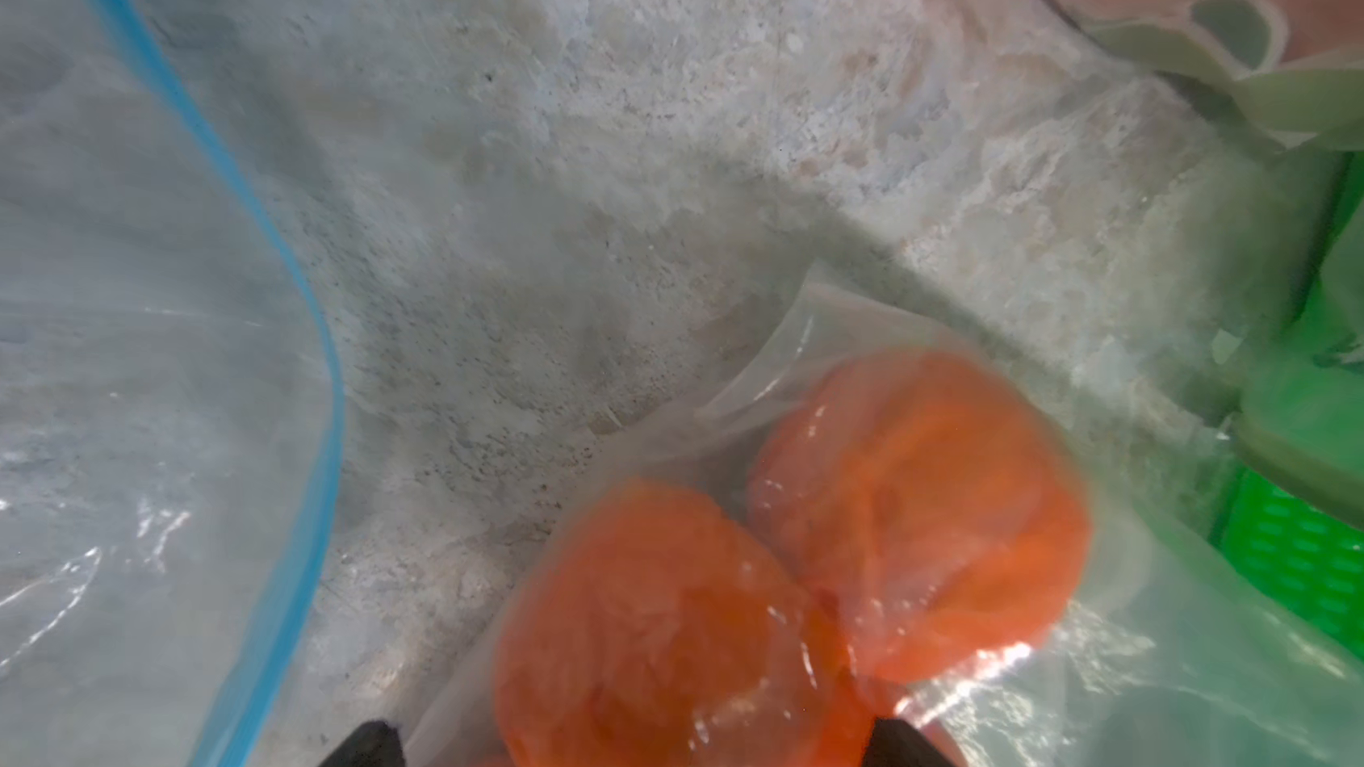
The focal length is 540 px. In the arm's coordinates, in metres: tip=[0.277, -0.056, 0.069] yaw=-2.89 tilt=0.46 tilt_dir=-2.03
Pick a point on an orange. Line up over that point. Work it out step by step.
Orange: at (703, 700)
Spot straight below the gripper: (628, 731)
Gap right in the image ≈ 0.013 m
Gap up in the image ≈ 0.004 m
Image right, in the arm's axes = (cos(yaw), sin(yaw)) = (cos(-2.89), sin(-2.89)) = (-0.969, -0.249)
Image up, in the arm's axes = (-sin(yaw), cos(yaw)) = (0.249, -0.969)
Move = gap right × image right + gap up × image up = 0.013 × (-0.969, -0.249) + 0.004 × (0.249, -0.969) = (-0.012, -0.007) m
New position = tip + move = (0.277, -0.056) + (-0.012, -0.007) = (0.265, -0.063) m
Distance to move = √((-0.012)² + (-0.007)²) = 0.014 m
Lined up before the move (within 0.02 m)? 0.014 < 0.02, so yes
